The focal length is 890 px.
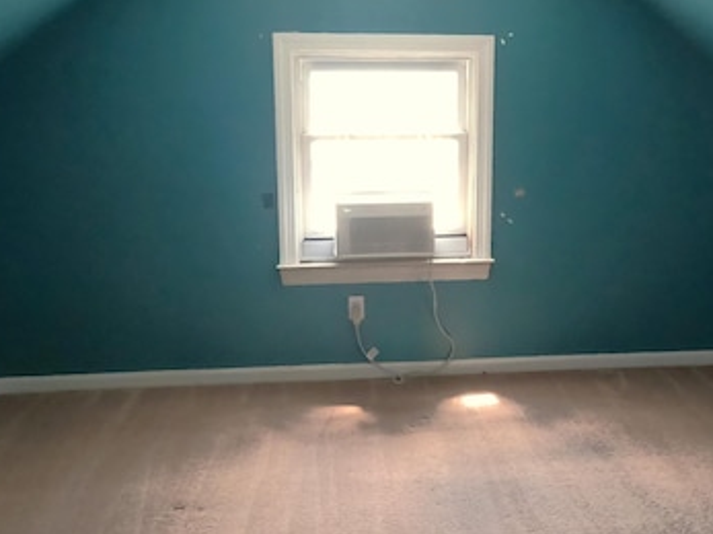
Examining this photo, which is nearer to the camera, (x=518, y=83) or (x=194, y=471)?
(x=194, y=471)

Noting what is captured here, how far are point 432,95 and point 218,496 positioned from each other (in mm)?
2071

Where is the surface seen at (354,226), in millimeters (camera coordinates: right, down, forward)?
(-5, -188, 4157)

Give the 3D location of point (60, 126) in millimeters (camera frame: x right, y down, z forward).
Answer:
(-1311, -630, 4083)

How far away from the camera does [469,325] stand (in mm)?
4368

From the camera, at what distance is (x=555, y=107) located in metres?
4.17

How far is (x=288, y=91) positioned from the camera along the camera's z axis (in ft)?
13.4

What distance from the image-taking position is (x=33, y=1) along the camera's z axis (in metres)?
3.41

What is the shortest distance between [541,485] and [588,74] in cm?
200

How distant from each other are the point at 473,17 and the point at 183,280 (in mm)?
1821

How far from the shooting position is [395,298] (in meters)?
4.32

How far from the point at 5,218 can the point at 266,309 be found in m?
1.23

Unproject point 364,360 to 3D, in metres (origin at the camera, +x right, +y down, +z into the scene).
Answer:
(0.05, 0.46, 4.38)

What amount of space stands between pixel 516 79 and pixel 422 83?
1.46ft

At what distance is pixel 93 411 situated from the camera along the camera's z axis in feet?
13.3

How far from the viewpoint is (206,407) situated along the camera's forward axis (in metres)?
4.07

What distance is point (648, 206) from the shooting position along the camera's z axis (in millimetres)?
4305

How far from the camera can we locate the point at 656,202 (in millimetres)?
4301

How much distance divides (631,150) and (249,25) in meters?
1.91

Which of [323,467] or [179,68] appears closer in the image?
[323,467]

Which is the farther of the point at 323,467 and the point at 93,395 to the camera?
the point at 93,395
